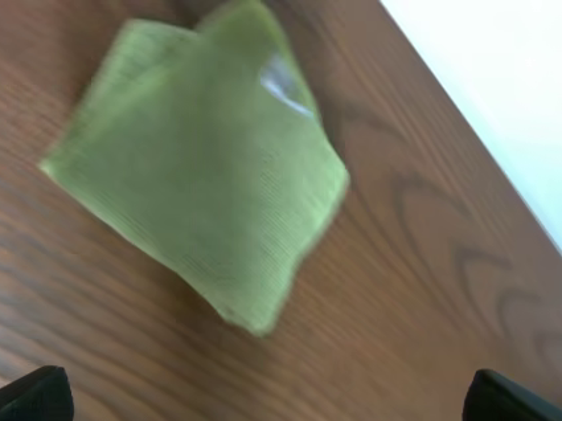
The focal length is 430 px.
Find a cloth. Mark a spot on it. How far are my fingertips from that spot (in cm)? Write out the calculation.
Where the fingertips would meet: pixel (259, 391), depth ~ 9.5 cm
Cloth: pixel (201, 159), depth ~ 26.4 cm
Forward = object depth - fingertip depth = 26.4 - 9.5 = 16.9 cm
Right of the fingertips ~ -3.7 cm
Down from the fingertips ~ -8.3 cm
Straight-line distance = sqrt(forward**2 + right**2 + down**2) = sqrt(16.9**2 + (-3.7)**2 + (-8.3)**2) = 19.2 cm
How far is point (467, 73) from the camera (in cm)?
35.8
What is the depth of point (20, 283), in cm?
22.0
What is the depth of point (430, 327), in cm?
39.3
